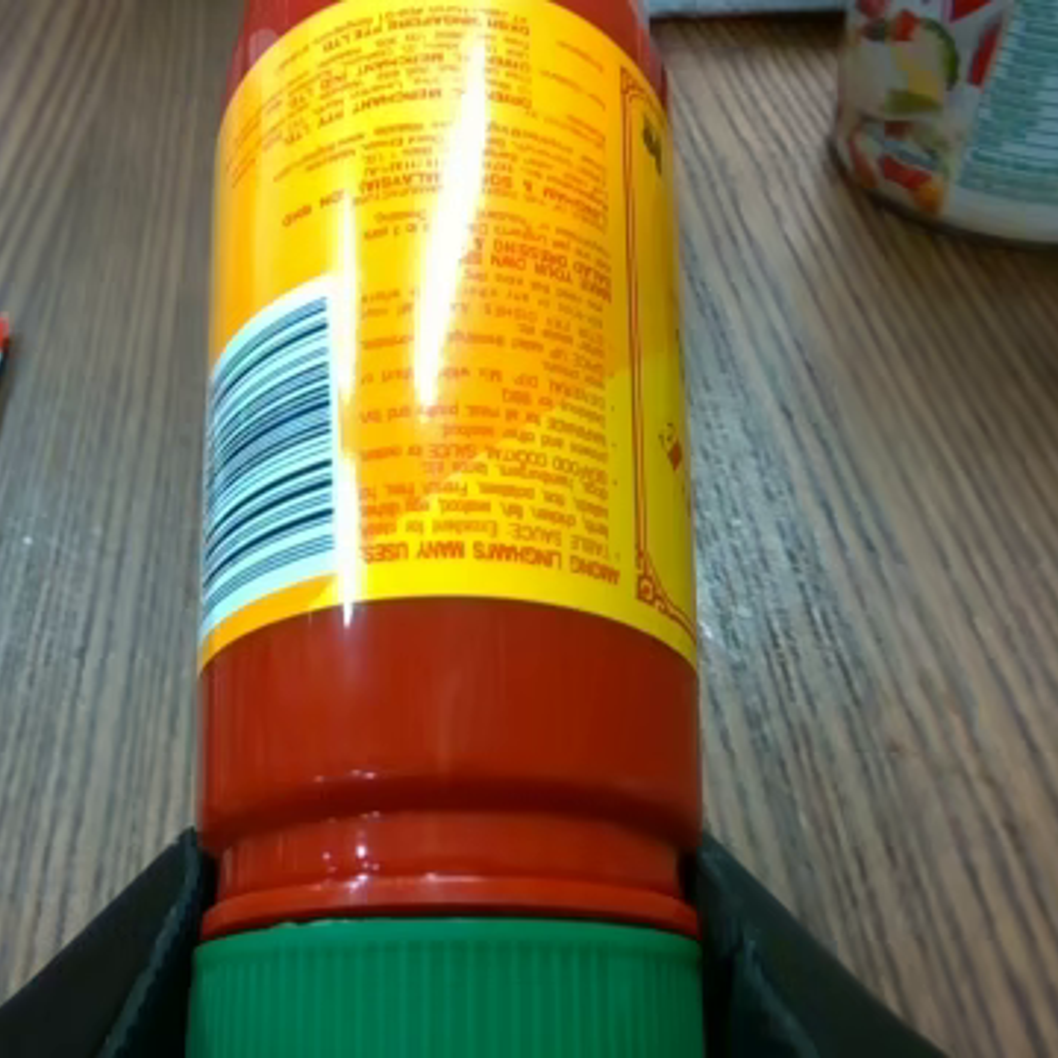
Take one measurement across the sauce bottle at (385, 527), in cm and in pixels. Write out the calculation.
True size ≈ 4.4 cm
Opposite edges: (207, 527), (689, 527)
Apparent size = 689 − 207 = 482 px
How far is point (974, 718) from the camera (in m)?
0.109
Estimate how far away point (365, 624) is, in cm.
7.3
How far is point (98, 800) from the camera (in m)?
0.115
